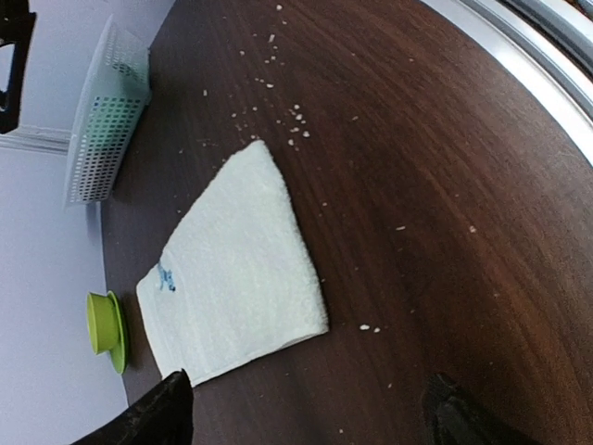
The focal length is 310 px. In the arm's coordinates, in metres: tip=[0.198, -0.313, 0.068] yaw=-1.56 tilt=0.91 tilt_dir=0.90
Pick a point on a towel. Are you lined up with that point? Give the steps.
Towel: pixel (229, 297)
Spot straight below the gripper: (396, 354)
Offset right in the picture ≈ -0.119 m
Offset up in the picture ≈ 0.018 m
Picture right, in the arm's axes = (cos(yaw), sin(yaw)) = (cos(-1.56), sin(-1.56)) = (0.011, -1.000)
Picture up, in the arm's axes = (-sin(yaw), cos(yaw)) = (1.000, 0.011)
Move = offset right × picture right + offset up × picture up = -0.119 × (0.011, -1.000) + 0.018 × (1.000, 0.011) = (0.017, 0.119) m
New position = tip + move = (0.198, -0.313) + (0.017, 0.119) = (0.215, -0.194) m
Distance to move = √(0.017² + 0.119²) = 0.120 m
Lined up (within 0.02 m)? 0.120 ≥ 0.02, so no
